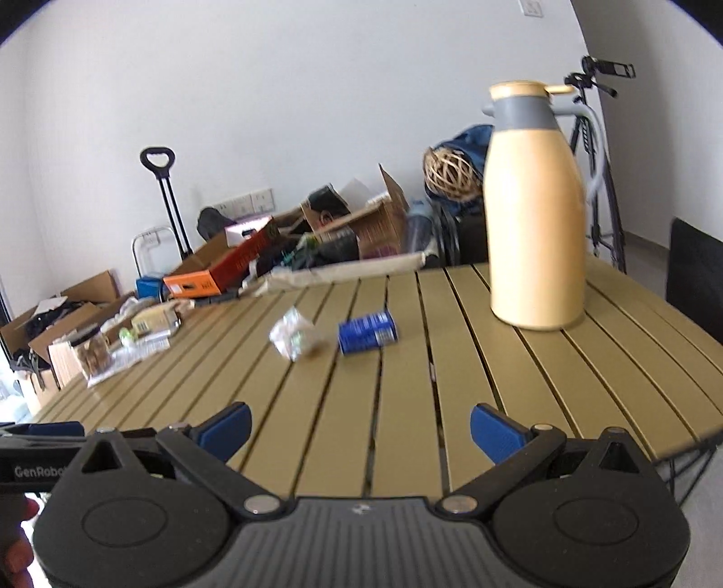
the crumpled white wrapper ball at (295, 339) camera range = 0.427m
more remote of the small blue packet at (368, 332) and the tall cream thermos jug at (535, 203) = the small blue packet
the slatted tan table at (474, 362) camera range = 0.364m
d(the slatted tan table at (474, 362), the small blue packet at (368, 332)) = 0.142m
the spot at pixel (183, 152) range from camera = 1.125m
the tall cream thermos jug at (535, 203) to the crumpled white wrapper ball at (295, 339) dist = 0.340m
